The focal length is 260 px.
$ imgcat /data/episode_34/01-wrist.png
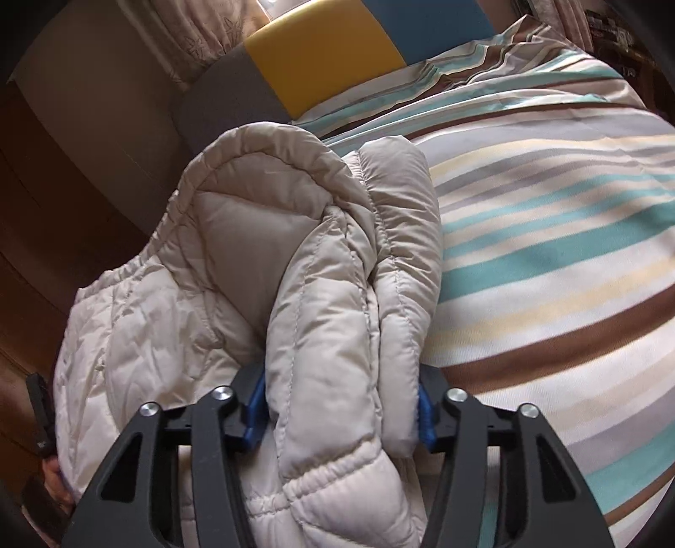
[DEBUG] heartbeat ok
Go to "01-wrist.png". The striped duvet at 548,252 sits 4.0 inches from the camera.
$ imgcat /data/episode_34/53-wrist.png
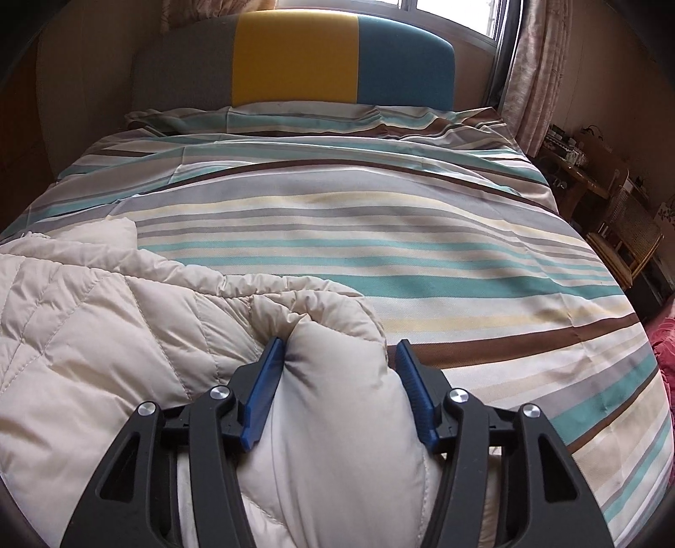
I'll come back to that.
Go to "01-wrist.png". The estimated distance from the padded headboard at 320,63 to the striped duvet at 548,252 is 32.5 inches.
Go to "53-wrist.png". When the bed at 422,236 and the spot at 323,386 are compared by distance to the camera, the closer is the spot at 323,386.
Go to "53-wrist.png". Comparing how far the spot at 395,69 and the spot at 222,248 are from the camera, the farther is the spot at 395,69.
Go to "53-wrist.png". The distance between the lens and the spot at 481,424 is 2.4 inches.
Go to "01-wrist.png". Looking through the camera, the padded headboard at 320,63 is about 22.9 inches away.
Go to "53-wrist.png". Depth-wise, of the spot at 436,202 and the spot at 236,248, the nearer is the spot at 236,248.
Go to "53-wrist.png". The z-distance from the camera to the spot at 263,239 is 7.0 inches.
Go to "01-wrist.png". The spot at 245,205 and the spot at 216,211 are 0.7 inches apart.
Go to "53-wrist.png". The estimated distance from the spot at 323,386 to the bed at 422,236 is 5.6 inches.
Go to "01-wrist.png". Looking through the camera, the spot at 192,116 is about 27.4 inches away.
